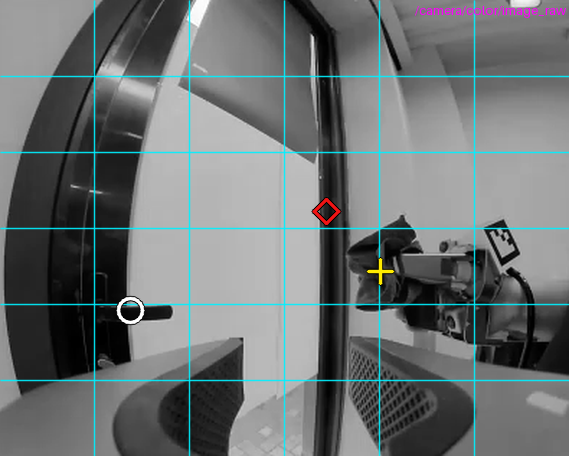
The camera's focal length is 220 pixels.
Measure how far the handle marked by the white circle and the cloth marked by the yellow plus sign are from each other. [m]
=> 0.353 m.
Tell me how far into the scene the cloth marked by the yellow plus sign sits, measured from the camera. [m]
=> 0.219 m.
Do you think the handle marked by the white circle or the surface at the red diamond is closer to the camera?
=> The handle marked by the white circle.
